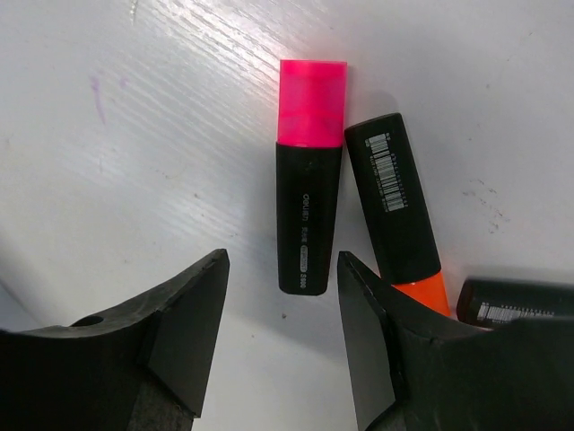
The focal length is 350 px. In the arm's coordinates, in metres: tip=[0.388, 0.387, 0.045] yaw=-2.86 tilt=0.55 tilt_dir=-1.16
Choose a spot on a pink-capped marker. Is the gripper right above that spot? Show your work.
Pink-capped marker: pixel (308, 206)
Going straight down, the gripper lands at: (284, 247)
Gap right in the image ≈ 0.011 m
Gap up in the image ≈ 0.020 m
Image right, in the arm's axes = (cos(yaw), sin(yaw)) = (cos(-2.86), sin(-2.86)) = (-0.961, -0.278)
Image up, in the arm's axes = (-sin(yaw), cos(yaw)) = (0.278, -0.961)
Move = gap right * image right + gap up * image up = 0.011 * (-0.961, -0.278) + 0.020 * (0.278, -0.961) = (-0.005, -0.022) m
New position = tip + move = (0.388, 0.387) + (-0.005, -0.022) = (0.383, 0.365) m
Distance to move = sqrt((-0.005)^2 + (-0.022)^2) = 0.023 m
Lined up (within 0.02 m)? 0.023 >= 0.02, so no
